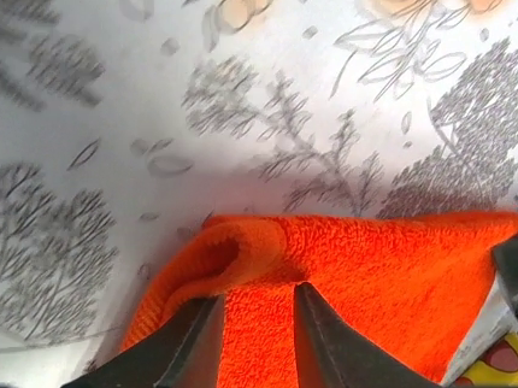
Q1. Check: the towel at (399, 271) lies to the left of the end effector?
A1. no

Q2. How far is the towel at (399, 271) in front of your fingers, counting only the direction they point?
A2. about 3.9 centimeters

